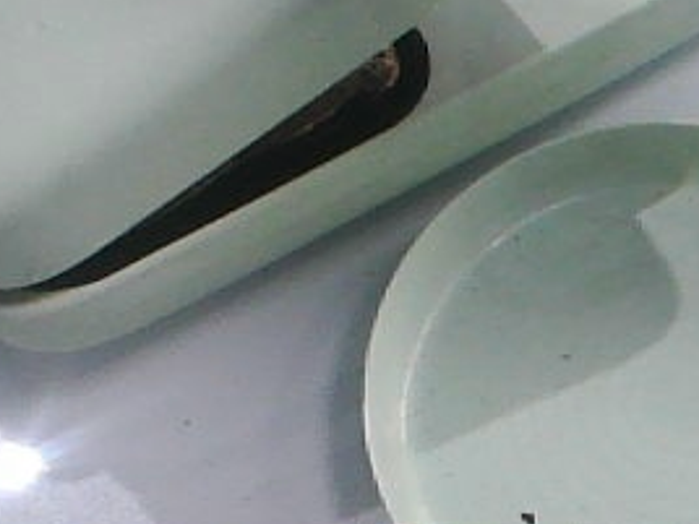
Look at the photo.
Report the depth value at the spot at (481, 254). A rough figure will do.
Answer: Estimated at 40 cm.
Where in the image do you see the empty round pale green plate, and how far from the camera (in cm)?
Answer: (468, 280), 40 cm
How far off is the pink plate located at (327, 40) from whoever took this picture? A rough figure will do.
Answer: I can't spot any pink plate.
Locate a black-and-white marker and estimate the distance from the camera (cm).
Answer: I don't see any black-and-white marker in this image.
